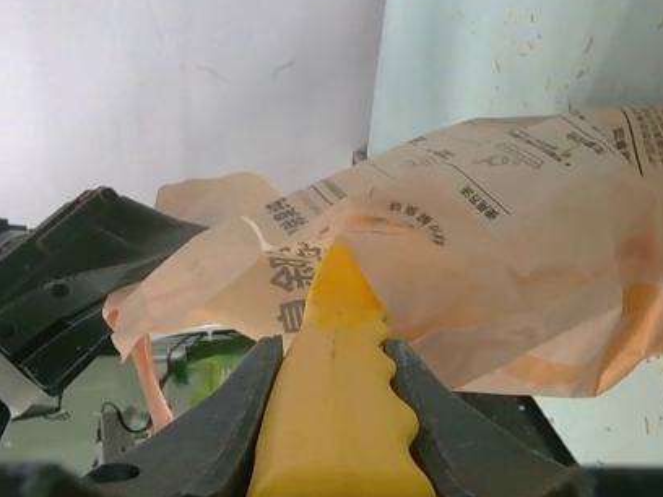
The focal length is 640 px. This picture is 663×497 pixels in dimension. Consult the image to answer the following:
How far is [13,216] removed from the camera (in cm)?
89.5

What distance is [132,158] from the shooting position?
0.895 metres

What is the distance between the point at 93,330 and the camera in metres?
0.355

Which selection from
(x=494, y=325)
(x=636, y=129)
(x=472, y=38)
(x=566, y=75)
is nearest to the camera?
(x=494, y=325)

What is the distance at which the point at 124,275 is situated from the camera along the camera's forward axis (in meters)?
0.342

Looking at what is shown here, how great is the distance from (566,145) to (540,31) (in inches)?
9.64

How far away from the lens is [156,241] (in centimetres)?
34.9

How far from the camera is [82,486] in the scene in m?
0.040

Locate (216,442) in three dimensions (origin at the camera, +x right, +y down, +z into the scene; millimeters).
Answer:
(-15, 26, 83)

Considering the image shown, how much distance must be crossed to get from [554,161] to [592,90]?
0.186 meters

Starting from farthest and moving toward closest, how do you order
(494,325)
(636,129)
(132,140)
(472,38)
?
(132,140), (472,38), (636,129), (494,325)

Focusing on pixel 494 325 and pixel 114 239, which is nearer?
pixel 494 325

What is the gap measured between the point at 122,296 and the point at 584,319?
22.2cm

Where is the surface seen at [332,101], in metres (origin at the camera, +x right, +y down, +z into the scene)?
(0.001, -0.209, 0.917)

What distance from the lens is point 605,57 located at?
0.390 meters

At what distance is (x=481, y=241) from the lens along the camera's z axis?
21.7cm

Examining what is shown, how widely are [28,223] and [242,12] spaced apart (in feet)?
1.377

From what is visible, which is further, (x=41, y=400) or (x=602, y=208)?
(x=41, y=400)

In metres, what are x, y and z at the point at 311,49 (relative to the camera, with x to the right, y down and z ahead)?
(-0.027, -0.270, 0.873)

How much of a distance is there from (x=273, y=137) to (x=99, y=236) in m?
0.593

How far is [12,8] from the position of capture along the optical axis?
77.2 centimetres

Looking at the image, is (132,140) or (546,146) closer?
(546,146)

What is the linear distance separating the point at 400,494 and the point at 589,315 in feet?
0.590
